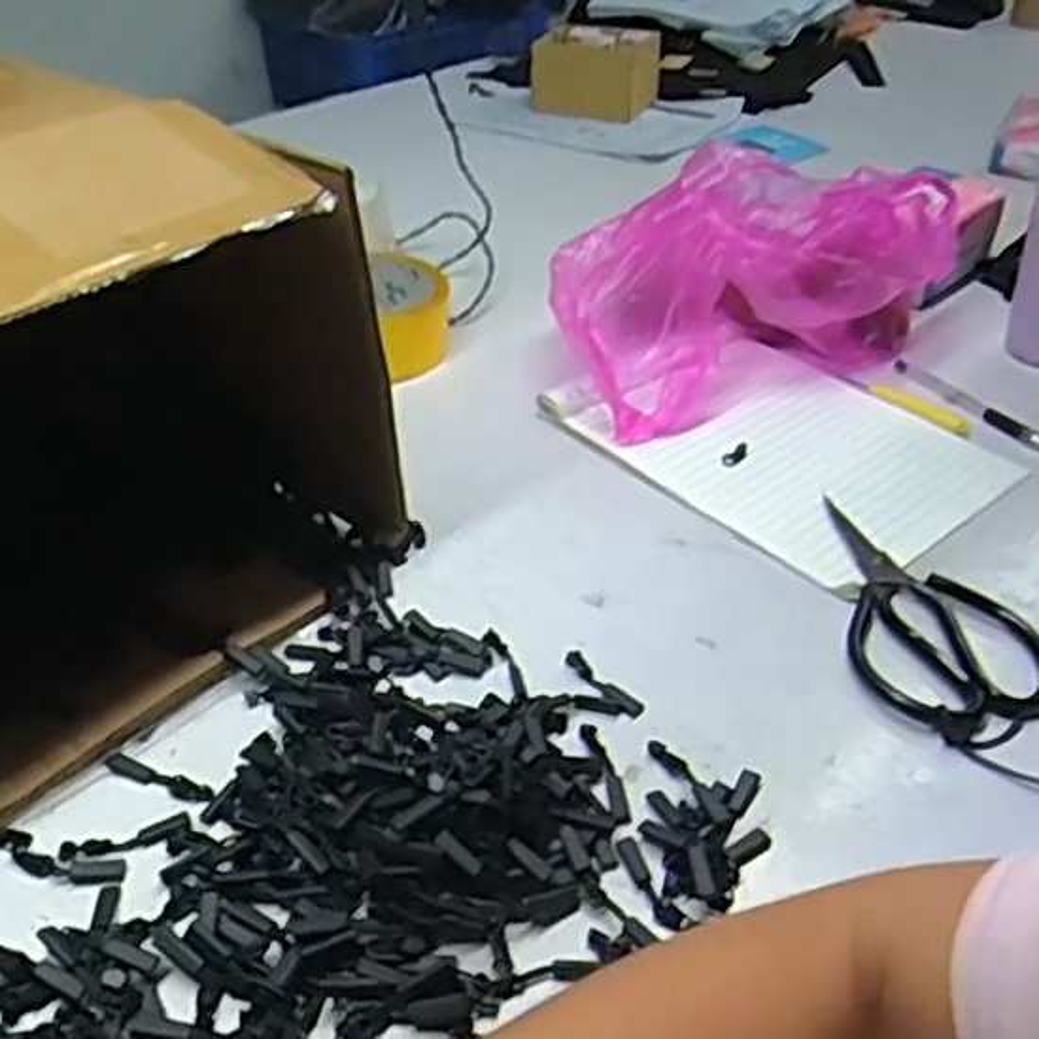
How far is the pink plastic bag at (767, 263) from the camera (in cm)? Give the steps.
Endpoints: (562, 334), (955, 199)
Real size ≈ 30.9 cm
Size in pixels = √((955 − 562)² + (334 − 199)²) = 416 px
Focal length ≈ 1050 px
Distance = focal length × real size / size in pixels = 1050 × 30.9 / 416 = 78.0 cm
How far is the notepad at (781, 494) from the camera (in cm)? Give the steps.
Endpoints: (540, 398), (1026, 472)
Real size ≈ 33.5 cm
Size in pixels = √((1026 − 540)² + (472 − 398)²) = 492 px
Distance = focal length × real size / size in pixels = 1050 × 33.5 / 492 = 71.5 cm
